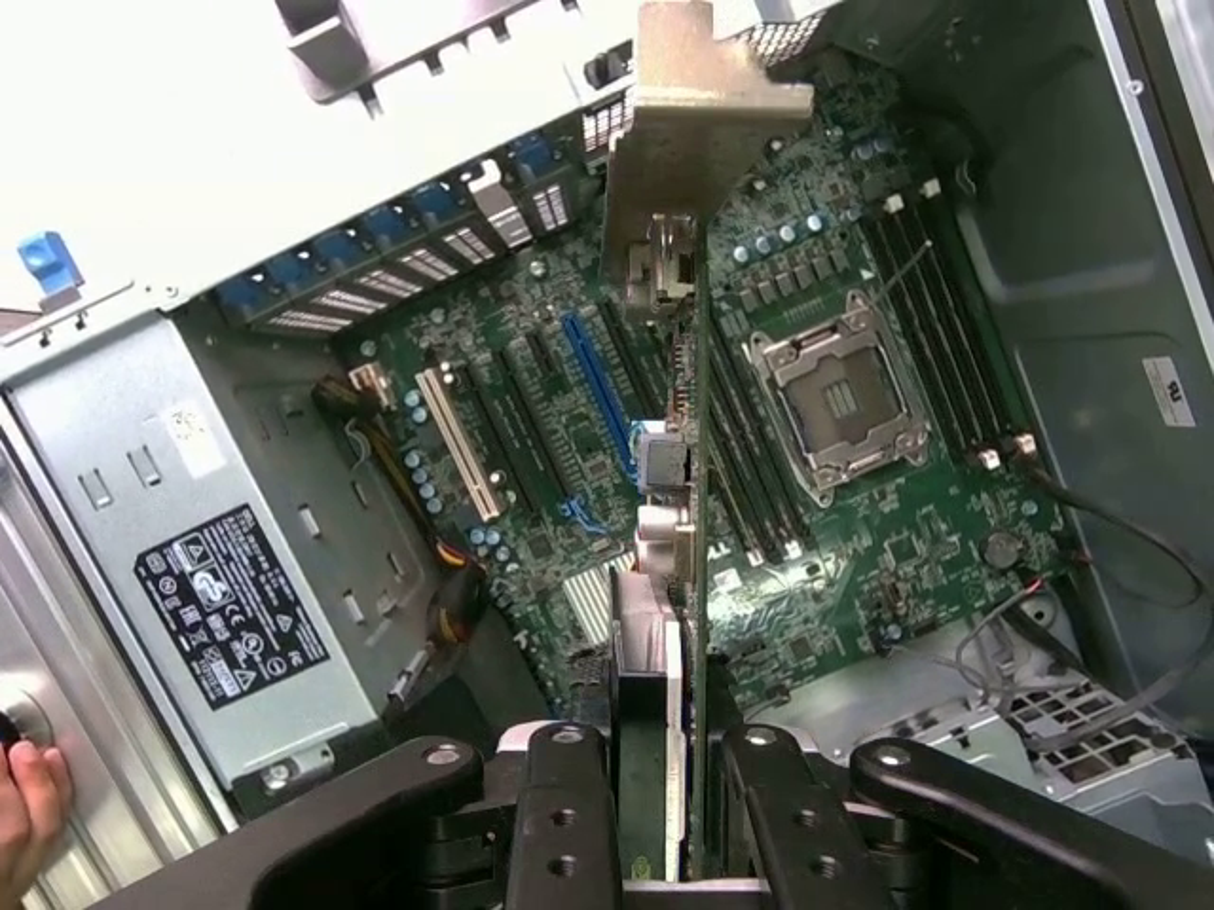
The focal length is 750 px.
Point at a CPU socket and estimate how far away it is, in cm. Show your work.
Position in the image: (841, 397)
Edge pixels: (813, 329), (871, 469)
Span in the image = √((871 - 813)² + (469 - 329)²) = 152 px
True span ≈ 8.2 cm
Distance from the camera = focal length · true span / span in the image = 750 · 8.2 / 152 = 40.5 cm
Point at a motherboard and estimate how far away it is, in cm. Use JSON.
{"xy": [875, 520], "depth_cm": 41.1}
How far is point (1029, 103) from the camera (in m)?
0.30
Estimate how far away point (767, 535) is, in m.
0.41
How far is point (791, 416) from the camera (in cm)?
40.2
